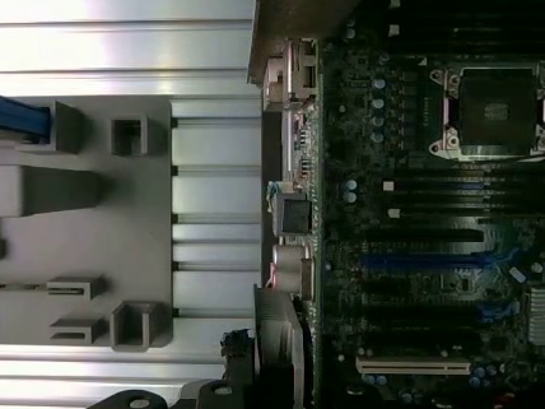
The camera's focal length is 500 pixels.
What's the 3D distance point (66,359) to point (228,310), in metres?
My estimate is 0.148m.
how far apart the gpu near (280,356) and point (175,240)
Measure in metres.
Approximately 0.301m.
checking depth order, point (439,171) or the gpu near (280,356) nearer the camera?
The gpu near (280,356) is nearer.
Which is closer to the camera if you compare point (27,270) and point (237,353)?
The nearer one is point (237,353).
